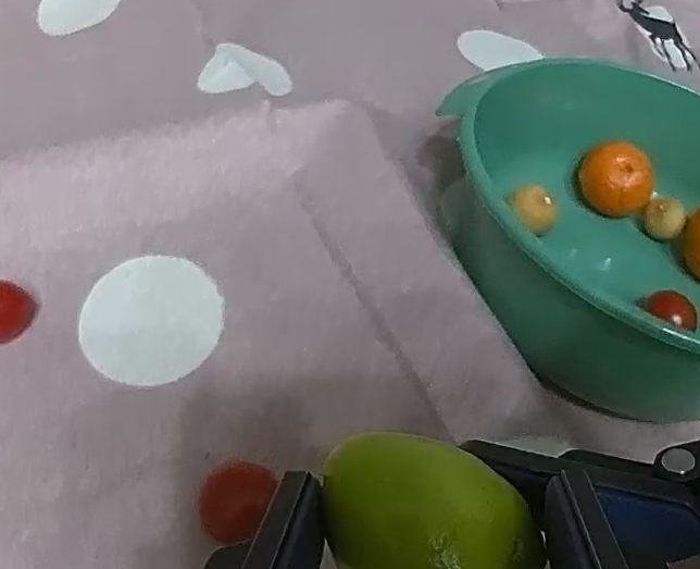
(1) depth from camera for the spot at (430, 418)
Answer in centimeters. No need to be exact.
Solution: 25 cm.
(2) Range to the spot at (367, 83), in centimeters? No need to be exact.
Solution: That's 43 cm.
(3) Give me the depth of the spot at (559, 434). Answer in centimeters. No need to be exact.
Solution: Maybe 23 cm.
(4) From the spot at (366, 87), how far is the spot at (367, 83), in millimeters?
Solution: Best guess: 4 mm.
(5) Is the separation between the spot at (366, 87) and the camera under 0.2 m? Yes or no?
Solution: no
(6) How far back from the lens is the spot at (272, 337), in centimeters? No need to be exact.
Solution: Looks like 29 cm.
